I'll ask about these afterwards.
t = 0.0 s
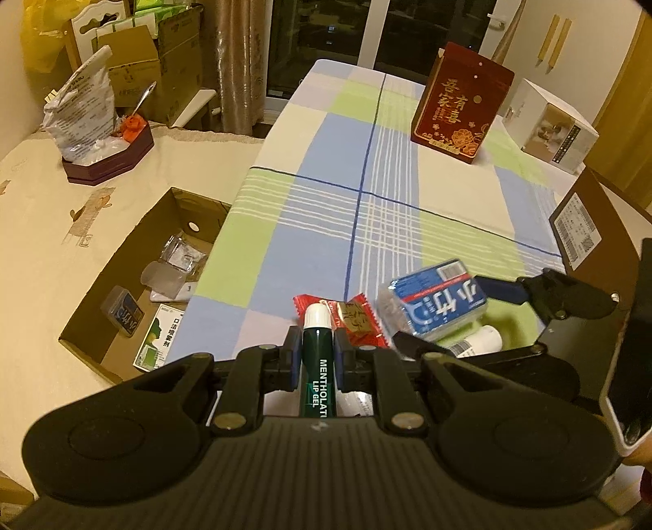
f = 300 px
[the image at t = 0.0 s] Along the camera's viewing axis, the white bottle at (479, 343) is 8.3 in out.
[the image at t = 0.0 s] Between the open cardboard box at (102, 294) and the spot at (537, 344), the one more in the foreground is the spot at (537, 344).
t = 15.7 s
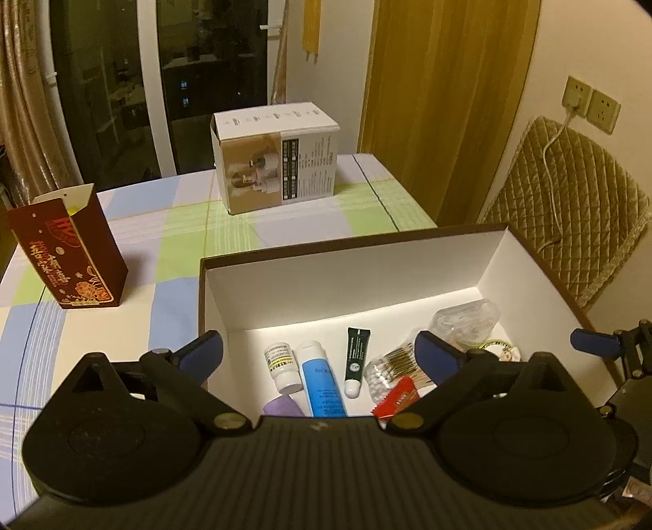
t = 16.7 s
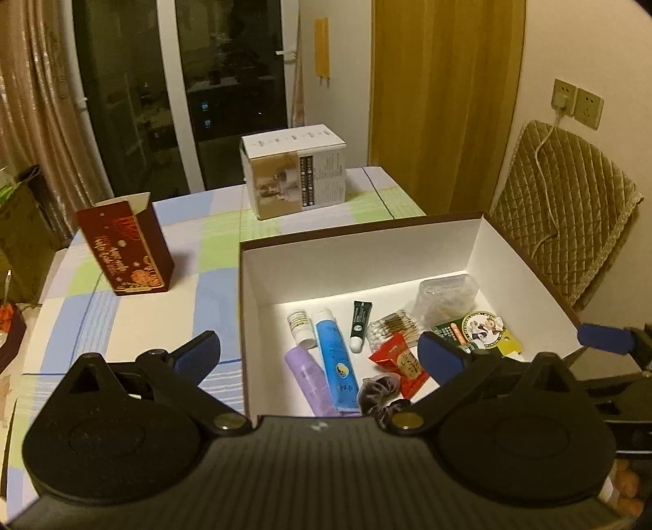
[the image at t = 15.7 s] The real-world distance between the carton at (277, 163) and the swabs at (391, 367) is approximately 12.8 in.
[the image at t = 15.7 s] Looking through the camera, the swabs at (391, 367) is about 11.0 in away.
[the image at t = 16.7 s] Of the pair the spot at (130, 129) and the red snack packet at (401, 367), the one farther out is the spot at (130, 129).
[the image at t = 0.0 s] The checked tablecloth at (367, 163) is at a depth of 14.7 in.
